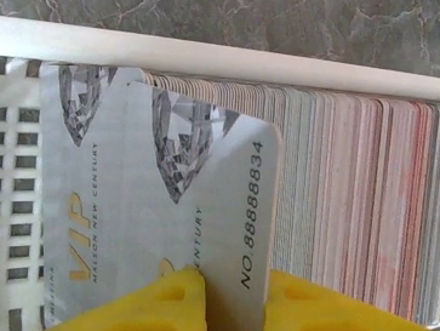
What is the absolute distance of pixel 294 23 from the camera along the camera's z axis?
19.1 centimetres

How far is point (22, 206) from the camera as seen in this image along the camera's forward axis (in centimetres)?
14.1

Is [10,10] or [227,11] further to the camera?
[227,11]

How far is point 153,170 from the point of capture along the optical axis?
9.6 centimetres

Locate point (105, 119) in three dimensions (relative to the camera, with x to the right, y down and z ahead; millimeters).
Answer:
(-26, -11, 108)

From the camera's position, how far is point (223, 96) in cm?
11.9

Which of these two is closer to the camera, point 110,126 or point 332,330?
point 332,330

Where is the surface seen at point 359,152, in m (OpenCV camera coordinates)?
(0.043, -0.004, 0.146)

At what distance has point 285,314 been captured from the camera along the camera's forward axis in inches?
2.93

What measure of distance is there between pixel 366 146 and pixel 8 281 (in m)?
0.12

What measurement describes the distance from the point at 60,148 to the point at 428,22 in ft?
0.63

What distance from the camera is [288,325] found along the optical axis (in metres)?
0.07

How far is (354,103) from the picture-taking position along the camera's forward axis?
0.14 m

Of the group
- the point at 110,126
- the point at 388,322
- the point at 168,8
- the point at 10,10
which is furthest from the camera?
the point at 168,8

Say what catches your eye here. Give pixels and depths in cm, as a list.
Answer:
- whitish credit card (239, 192): 7.7 cm

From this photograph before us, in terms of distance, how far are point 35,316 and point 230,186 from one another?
0.334 ft

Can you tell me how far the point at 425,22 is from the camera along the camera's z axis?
22.9 cm

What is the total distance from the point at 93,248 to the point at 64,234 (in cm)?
1.6
